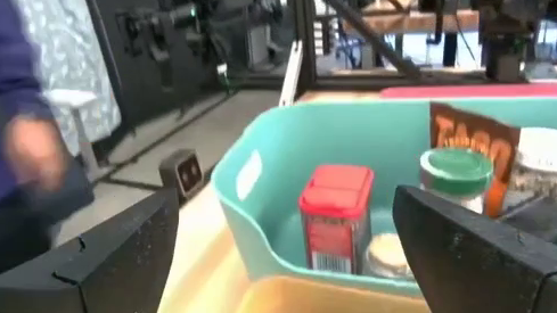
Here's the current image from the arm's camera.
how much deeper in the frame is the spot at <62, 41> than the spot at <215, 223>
Along the depth axis, the spot at <62, 41> lies beyond the spot at <215, 223> by 181.7 cm.

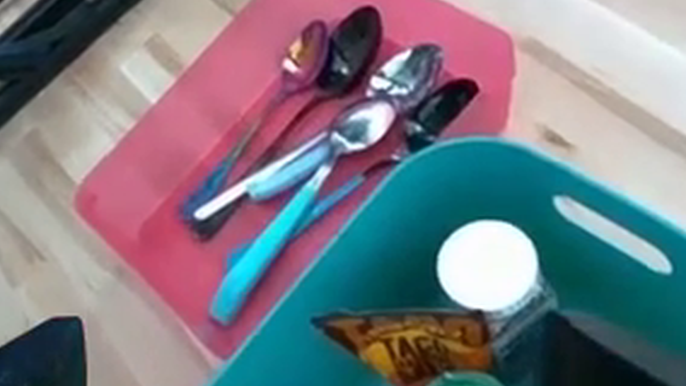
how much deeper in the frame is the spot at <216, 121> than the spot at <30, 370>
Along the depth axis, the spot at <216, 121> lies beyond the spot at <30, 370> by 51.2 cm.

